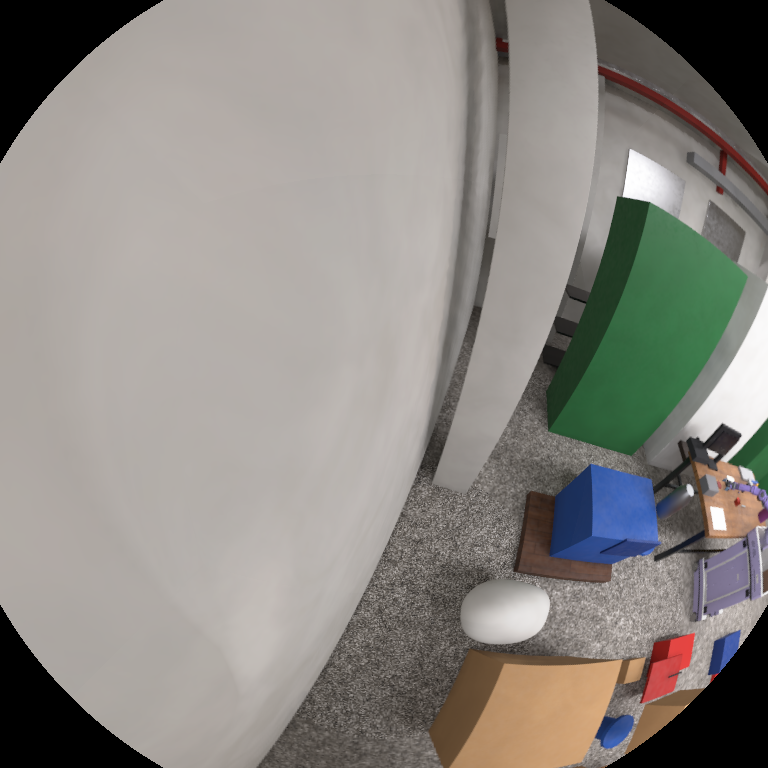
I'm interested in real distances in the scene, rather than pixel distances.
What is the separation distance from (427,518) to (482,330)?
1.507 metres

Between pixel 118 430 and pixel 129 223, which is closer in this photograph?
pixel 129 223

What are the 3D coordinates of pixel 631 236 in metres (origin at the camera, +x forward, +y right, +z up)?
(1.120, 1.797, 1.071)

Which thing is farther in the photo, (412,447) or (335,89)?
(412,447)

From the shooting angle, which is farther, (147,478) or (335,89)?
(335,89)

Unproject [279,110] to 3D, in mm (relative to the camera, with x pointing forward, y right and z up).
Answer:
(103, -72, 188)

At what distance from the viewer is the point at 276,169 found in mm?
132

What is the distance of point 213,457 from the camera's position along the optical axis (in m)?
0.162

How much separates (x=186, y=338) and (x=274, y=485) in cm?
18.1

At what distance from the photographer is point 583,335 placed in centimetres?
200.6

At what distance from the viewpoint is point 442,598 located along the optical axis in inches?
55.35

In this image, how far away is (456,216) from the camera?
796mm

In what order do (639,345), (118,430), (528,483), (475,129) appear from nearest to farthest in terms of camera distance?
(118,430)
(475,129)
(639,345)
(528,483)

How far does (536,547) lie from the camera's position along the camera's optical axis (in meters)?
1.533

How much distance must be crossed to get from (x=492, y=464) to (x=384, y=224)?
2.322 meters

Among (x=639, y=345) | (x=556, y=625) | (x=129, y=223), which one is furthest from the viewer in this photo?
(x=639, y=345)

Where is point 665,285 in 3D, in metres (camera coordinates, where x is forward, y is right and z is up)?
(1.062, 2.056, 0.719)

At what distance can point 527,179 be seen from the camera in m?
0.604

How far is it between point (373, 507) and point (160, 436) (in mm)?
771

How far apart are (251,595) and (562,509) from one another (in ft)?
7.220

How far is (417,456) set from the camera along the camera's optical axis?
171.2 cm

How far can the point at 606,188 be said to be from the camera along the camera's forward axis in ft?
6.894

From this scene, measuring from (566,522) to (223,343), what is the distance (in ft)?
7.255
